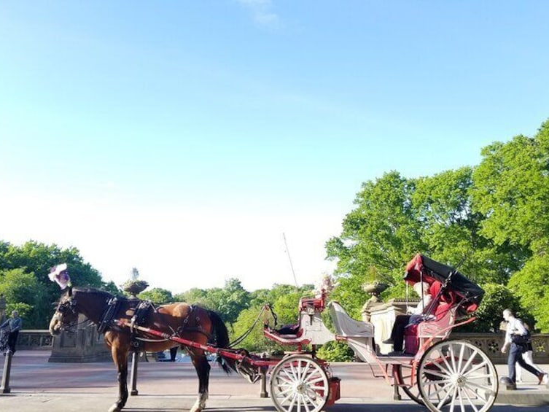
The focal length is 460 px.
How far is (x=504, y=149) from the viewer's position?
3057 cm

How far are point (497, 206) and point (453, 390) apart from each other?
79.4ft

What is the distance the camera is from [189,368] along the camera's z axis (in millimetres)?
17844

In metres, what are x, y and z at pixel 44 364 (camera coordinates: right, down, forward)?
(-9.23, 6.34, 18.34)

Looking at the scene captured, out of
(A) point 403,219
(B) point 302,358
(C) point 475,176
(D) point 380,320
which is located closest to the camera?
(B) point 302,358

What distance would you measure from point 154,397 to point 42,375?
660 centimetres

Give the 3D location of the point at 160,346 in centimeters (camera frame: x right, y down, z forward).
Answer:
(-213, 264, 863)

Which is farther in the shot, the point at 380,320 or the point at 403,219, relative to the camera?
the point at 403,219

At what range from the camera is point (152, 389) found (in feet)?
36.8

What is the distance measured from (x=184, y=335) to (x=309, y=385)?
2.53 m

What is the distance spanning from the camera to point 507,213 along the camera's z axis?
2753 centimetres

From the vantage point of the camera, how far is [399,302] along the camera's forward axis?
17628 millimetres

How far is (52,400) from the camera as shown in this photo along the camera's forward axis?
9.20 m

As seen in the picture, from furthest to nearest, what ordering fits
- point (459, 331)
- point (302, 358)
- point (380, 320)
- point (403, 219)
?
point (403, 219), point (459, 331), point (380, 320), point (302, 358)

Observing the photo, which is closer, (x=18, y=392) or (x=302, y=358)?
(x=302, y=358)

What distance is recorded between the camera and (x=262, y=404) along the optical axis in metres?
8.92

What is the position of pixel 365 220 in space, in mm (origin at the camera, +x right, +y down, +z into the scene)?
(7572, 1216, 38563)

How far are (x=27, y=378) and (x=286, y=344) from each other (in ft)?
32.2

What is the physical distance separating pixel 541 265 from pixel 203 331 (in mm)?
22349

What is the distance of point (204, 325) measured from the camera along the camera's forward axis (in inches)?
343

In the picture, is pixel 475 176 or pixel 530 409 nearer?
pixel 530 409

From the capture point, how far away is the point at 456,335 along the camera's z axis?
19.2m

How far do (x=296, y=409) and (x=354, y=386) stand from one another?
481 centimetres
